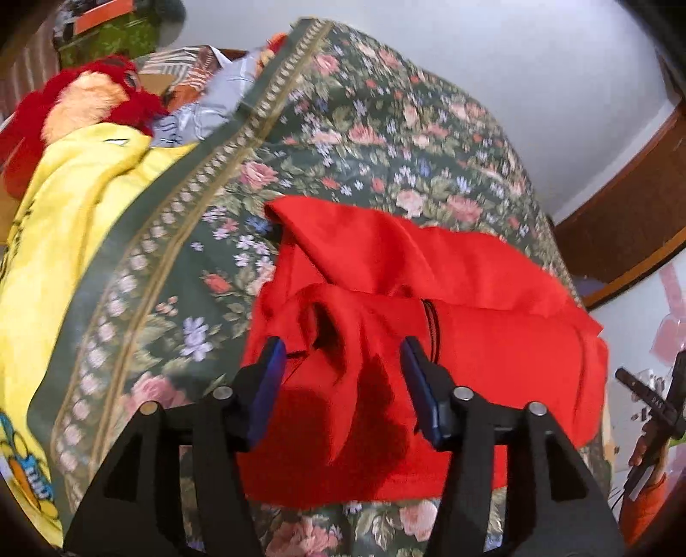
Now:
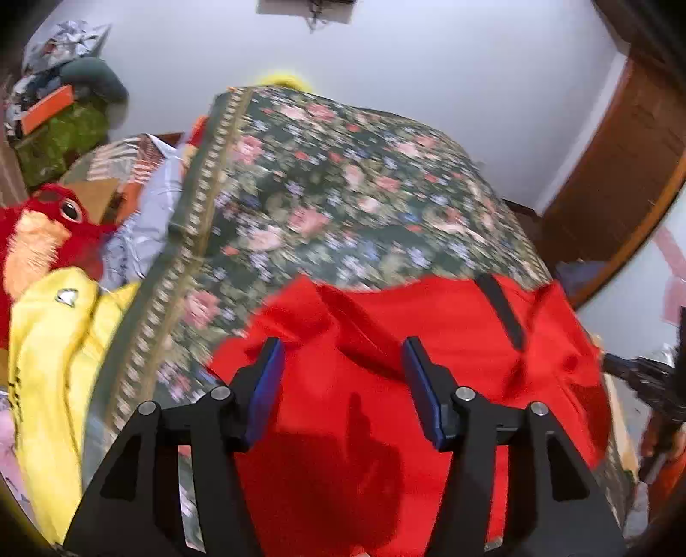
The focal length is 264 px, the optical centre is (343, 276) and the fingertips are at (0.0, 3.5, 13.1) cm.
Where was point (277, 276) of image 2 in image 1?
[338, 163]
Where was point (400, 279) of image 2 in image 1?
[447, 196]
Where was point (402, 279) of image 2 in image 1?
[448, 197]
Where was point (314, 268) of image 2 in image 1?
[373, 167]
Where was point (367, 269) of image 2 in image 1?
[419, 181]
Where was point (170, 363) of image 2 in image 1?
[219, 207]
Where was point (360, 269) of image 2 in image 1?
[413, 179]
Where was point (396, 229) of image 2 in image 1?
[447, 159]
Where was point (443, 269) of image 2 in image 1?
[486, 198]
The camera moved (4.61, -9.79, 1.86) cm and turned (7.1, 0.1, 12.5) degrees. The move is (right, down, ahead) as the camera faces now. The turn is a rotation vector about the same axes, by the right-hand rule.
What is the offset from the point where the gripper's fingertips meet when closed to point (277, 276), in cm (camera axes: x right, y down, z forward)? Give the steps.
In image 1: (338, 163)
Lens distortion: too large to triangulate
Depth: about 31.2 cm
Right of the camera: about -8.0 cm
Down from the camera: about -0.1 cm
From the fingertips = (right, down, depth) - fingertips = (-8.0, -0.1, 31.2) - (0.0, 3.5, 13.1) = (-8.0, -3.6, 18.1) cm
If I closed now, would that point be between the fingertips? no
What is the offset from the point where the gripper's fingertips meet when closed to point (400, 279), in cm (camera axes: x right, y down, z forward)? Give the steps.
In image 1: (447, 196)
Lens distortion: too large to triangulate
Depth: about 31.7 cm
Right of the camera = (x - centre x) * depth / focal length = (400 - 343) * 31.7 / 264 = 6.8 cm
Down from the camera = (y - centre y) * depth / focal length = (279 - 276) * 31.7 / 264 = 0.4 cm
From the fingertips = (right, down, depth) - fingertips = (6.8, 0.4, 31.7) - (0.0, 3.5, 13.1) = (6.8, -3.1, 18.6) cm
If I closed now, would that point be between the fingertips? no
